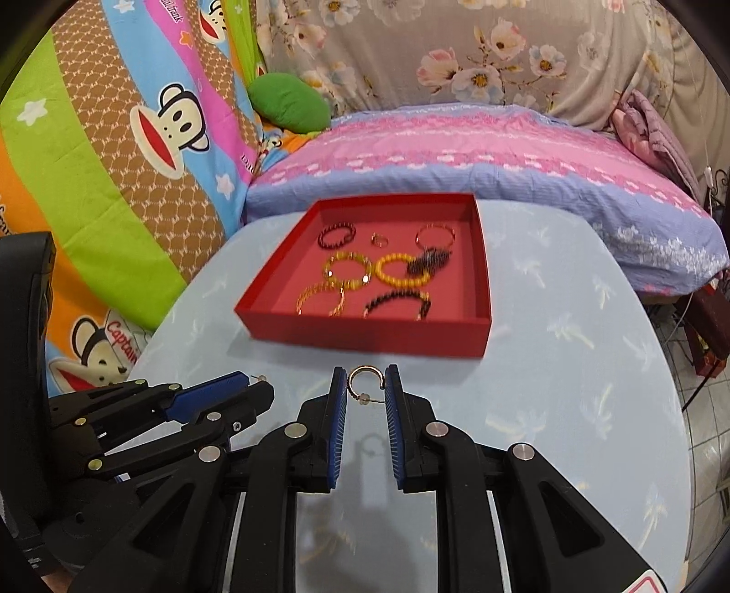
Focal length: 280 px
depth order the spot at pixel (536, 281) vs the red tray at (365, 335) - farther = The spot at pixel (536, 281).
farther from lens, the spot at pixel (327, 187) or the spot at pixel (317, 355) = The spot at pixel (327, 187).
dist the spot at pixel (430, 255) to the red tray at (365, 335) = 137 millimetres.
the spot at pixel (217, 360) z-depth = 291 millimetres.
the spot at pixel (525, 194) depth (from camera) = 427 millimetres.
